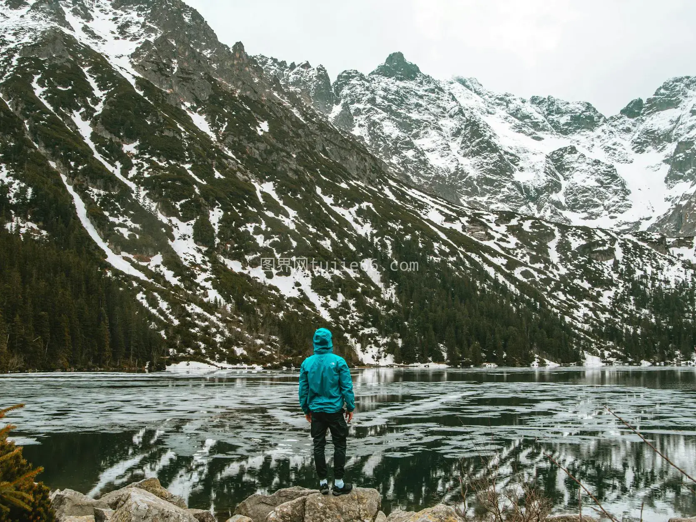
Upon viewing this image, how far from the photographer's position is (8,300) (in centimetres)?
7477

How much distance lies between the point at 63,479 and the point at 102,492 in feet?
7.92

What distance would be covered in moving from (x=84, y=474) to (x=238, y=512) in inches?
288

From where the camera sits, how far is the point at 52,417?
2806 cm

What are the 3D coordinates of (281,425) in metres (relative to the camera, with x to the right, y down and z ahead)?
(-3.52, 8.74, 26.99)

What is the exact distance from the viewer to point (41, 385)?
1891 inches

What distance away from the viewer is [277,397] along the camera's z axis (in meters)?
41.0

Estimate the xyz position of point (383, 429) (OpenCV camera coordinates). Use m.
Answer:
(1.81, 8.68, 26.36)

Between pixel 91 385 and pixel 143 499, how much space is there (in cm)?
4890

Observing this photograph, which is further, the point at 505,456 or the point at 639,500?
the point at 505,456

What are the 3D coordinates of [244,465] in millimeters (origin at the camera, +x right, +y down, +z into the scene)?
(-3777, 7491, 18545)

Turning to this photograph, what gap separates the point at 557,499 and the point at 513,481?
131 centimetres

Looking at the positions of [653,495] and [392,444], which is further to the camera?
[392,444]

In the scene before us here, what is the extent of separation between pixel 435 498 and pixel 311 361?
688 centimetres

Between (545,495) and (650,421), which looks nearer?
(545,495)

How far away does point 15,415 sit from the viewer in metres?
29.2

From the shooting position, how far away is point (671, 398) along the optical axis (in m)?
41.6

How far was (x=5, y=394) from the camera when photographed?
36668 millimetres

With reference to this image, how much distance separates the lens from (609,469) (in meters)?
18.8

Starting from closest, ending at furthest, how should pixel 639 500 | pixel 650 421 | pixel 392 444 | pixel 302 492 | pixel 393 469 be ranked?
pixel 302 492 → pixel 639 500 → pixel 393 469 → pixel 392 444 → pixel 650 421

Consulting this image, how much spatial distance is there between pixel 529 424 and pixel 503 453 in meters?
8.34

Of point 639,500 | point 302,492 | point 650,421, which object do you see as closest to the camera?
point 302,492

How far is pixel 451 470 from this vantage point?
1813 cm
